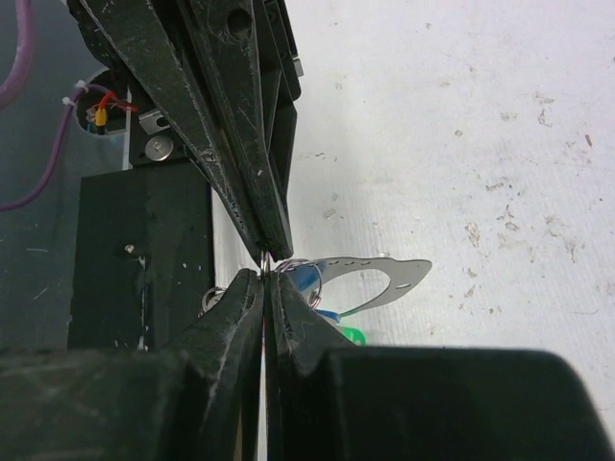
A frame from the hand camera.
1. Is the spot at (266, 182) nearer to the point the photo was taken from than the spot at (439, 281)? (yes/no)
Yes.
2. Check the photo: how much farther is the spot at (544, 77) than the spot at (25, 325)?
0.056 m.
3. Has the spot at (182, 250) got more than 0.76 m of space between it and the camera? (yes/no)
No.
